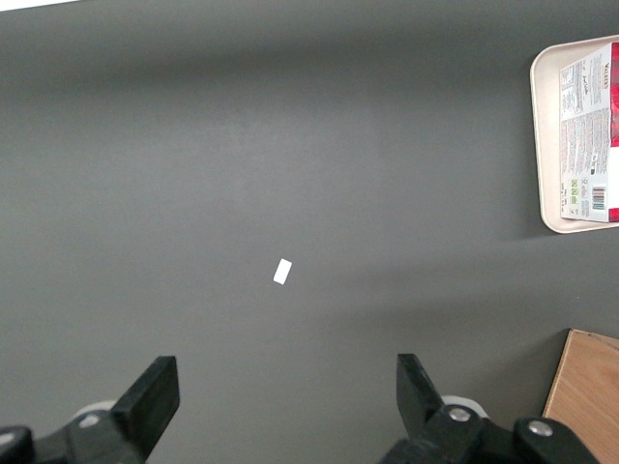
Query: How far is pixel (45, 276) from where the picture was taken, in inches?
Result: 23.4 inches
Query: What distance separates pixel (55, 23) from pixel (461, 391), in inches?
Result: 32.8 inches
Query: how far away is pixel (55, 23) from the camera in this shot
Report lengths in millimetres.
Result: 546 millimetres
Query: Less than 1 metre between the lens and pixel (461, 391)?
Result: yes
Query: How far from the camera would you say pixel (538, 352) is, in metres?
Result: 0.577 metres
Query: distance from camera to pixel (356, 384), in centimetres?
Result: 60.0 centimetres
